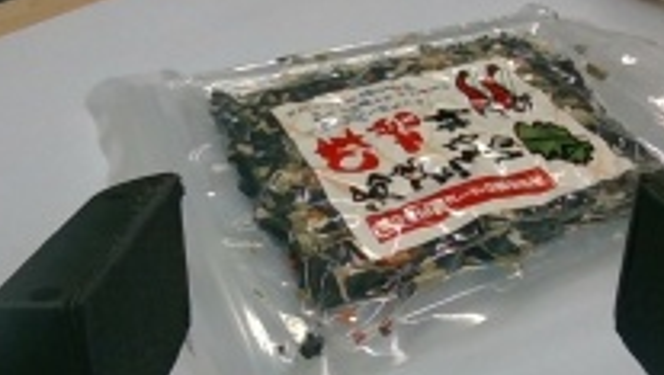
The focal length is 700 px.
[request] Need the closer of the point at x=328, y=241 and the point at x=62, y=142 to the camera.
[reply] the point at x=328, y=241
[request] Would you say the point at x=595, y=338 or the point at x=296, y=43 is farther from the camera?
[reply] the point at x=296, y=43
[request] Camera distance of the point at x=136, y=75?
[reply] 0.334 metres
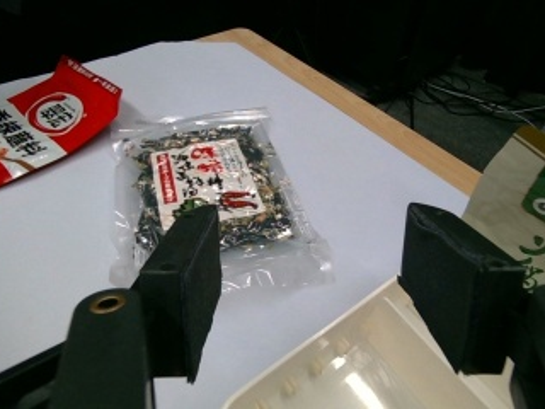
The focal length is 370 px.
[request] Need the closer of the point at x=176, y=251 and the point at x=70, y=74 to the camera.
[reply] the point at x=176, y=251
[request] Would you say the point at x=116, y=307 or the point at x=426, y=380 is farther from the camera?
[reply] the point at x=426, y=380
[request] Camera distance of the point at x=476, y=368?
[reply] 0.073 metres
